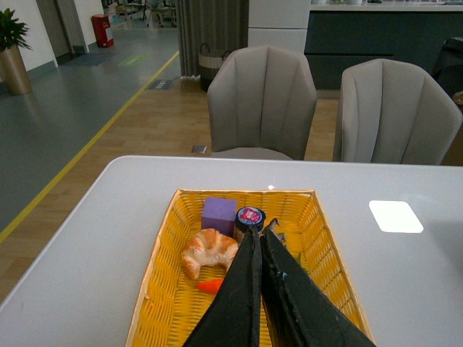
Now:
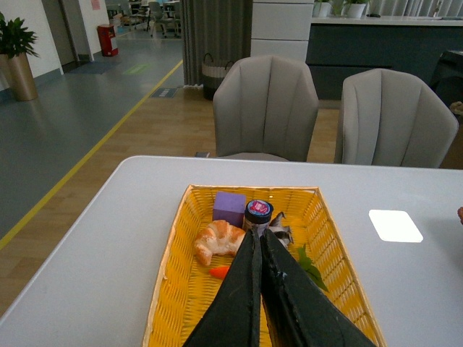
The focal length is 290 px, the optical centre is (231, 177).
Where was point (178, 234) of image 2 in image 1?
[163, 245]
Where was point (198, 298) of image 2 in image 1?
[185, 315]
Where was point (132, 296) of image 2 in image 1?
[114, 313]
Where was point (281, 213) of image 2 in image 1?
[275, 220]
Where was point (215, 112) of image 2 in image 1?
[209, 106]
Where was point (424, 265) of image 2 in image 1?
[426, 274]
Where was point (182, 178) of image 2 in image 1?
[173, 180]
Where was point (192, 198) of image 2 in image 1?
[181, 204]
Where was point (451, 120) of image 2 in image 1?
[455, 112]
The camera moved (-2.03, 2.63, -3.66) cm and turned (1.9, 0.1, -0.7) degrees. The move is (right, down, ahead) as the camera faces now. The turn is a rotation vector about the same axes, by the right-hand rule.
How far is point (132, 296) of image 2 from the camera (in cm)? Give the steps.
Match in image 1: (114, 313)
Lens distortion: small
Corrected for the turn = (114, 313) rotated by (-1.9, -0.1, 0.7) degrees = (110, 324)
Parallax in y = 324 - 296 = 28 px
Pixels from centre = 324 - 177 = 147 px
Depth = (focal length * move down - pixels from centre * move ahead) / parallax = (290 * 2.63 - 147 * (-3.66)) / 28 = (762.7 - (-538.02)) / 28 = 1300.72 / 28 = 46.5 cm
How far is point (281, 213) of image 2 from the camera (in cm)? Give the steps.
Match in image 1: (275, 220)
Lens distortion: small
Corrected for the turn = (275, 220) rotated by (-1.9, -0.1, 0.7) degrees = (274, 230)
Parallax in y = 230 - 213 = 17 px
Pixels from centre = 230 - 177 = 53 px
Depth = (focal length * move down - pixels from centre * move ahead) / parallax = (290 * 2.63 - 53 * (-3.66)) / 17 = (762.7 - (-193.98)) / 17 = 956.68 / 17 = 56.3 cm
